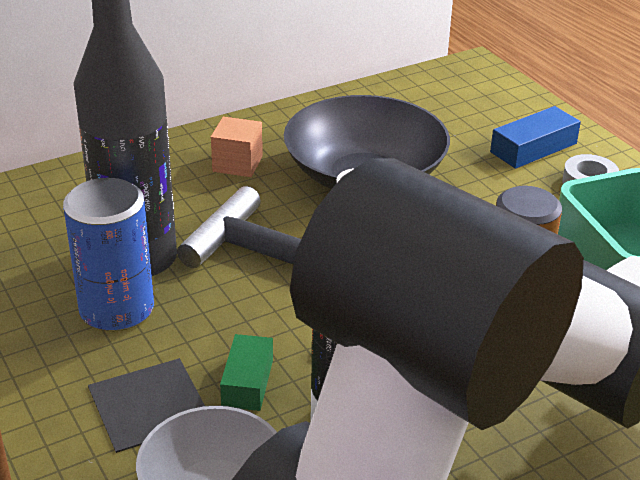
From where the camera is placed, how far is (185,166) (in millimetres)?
1176

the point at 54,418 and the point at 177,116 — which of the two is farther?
the point at 177,116

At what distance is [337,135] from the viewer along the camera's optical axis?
120.4 cm

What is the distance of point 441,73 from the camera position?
4.442 feet

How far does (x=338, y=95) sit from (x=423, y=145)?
0.170 m

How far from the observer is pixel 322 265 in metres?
0.495

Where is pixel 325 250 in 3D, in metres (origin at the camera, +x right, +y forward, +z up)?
(0.002, 0.496, -0.005)

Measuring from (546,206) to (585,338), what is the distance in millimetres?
275

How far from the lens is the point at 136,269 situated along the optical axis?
93.1 centimetres

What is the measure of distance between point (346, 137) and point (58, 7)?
34.1 centimetres

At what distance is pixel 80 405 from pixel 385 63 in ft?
2.420

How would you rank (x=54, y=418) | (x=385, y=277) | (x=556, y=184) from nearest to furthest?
1. (x=385, y=277)
2. (x=54, y=418)
3. (x=556, y=184)

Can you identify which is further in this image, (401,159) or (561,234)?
(401,159)

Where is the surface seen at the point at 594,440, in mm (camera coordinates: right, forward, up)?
(216, 868, -158)

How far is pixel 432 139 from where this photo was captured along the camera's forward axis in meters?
1.171

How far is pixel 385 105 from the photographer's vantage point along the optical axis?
47.56 inches

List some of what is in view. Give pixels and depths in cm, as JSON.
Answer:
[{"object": "bowl", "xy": [363, 135], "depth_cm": 120.9}, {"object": "can", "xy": [109, 253], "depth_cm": 90.7}]

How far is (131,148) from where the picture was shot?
93.8cm
